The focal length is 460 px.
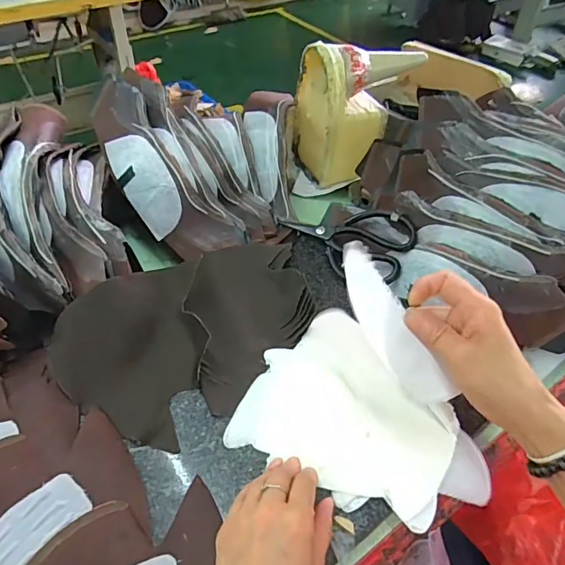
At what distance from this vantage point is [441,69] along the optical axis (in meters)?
0.742

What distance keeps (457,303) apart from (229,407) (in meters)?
0.228

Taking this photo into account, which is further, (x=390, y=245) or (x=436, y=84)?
(x=436, y=84)

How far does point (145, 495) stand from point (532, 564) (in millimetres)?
440

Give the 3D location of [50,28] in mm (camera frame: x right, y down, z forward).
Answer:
(-764, -835, 1508)

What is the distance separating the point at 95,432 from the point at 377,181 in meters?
0.476

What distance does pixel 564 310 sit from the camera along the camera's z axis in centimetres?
48.0

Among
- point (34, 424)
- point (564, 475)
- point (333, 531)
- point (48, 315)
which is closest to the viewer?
point (564, 475)

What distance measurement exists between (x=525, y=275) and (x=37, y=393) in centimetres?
50.0

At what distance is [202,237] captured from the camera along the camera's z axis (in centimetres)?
57.9

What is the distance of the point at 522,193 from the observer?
1.646 feet

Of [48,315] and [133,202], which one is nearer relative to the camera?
[48,315]

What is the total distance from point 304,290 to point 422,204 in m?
0.179

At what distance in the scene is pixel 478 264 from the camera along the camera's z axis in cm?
48.6

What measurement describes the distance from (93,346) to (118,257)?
0.312 ft

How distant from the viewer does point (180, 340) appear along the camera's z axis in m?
0.470

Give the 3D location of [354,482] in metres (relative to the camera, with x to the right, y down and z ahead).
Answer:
(0.062, 0.170, 0.391)

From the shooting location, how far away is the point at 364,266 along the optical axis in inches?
13.40

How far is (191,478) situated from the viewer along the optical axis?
1.295ft

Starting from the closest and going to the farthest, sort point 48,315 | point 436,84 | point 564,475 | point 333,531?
point 564,475, point 333,531, point 48,315, point 436,84

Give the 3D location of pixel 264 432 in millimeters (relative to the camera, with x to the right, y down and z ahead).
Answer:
(-16, 139, 423)

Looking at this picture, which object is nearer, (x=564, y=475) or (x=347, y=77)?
(x=564, y=475)

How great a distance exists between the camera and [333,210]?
61.5cm
